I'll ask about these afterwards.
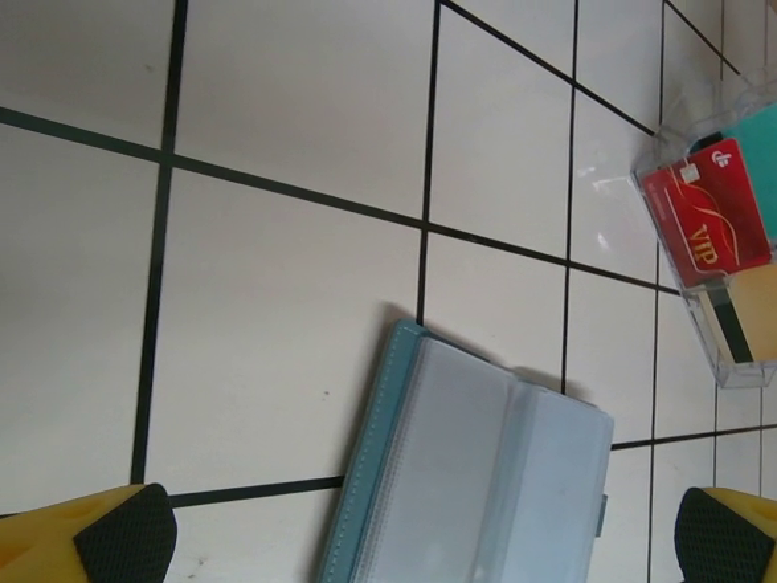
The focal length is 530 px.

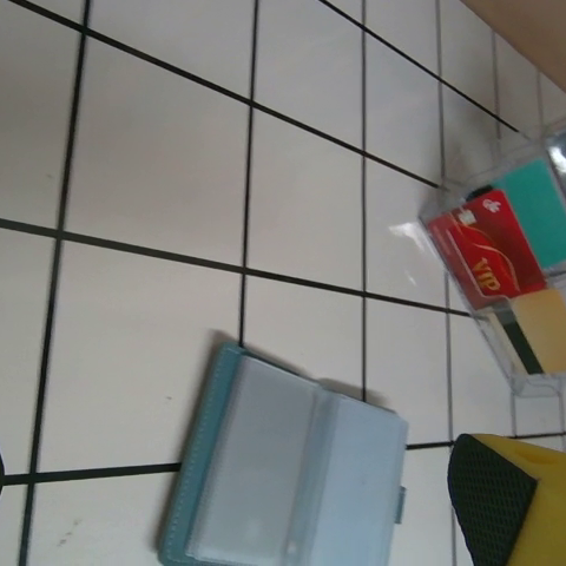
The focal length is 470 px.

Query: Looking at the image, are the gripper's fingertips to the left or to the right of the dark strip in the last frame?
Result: right
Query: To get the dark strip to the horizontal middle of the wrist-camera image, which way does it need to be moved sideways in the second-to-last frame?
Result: right
